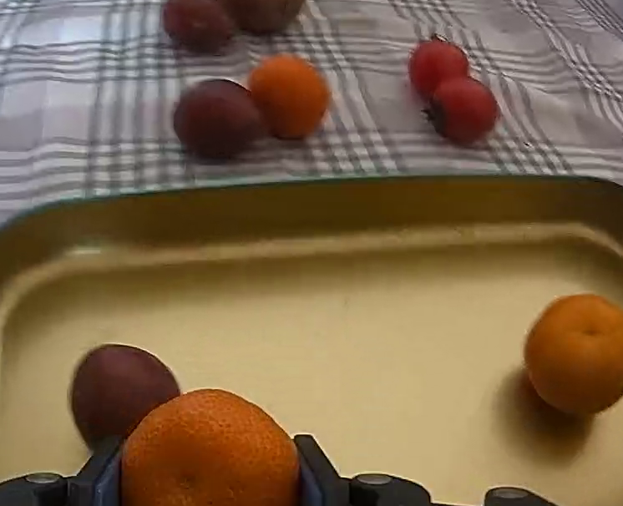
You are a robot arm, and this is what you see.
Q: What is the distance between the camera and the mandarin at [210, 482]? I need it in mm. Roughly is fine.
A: 118
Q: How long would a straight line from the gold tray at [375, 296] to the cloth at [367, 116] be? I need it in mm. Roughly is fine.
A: 109
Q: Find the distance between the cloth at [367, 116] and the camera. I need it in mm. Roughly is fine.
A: 318
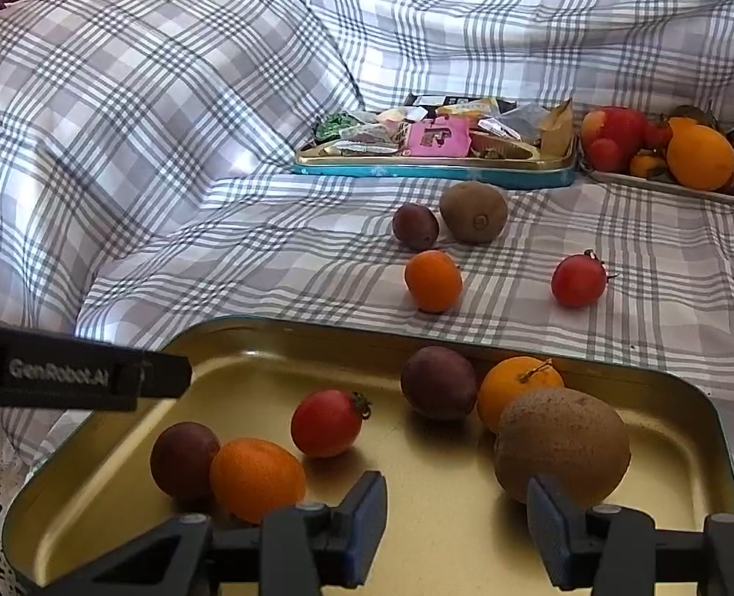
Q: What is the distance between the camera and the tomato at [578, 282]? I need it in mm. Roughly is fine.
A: 328
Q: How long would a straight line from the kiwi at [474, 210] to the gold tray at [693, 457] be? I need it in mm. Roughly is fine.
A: 247
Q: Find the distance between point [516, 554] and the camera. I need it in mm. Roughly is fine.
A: 208
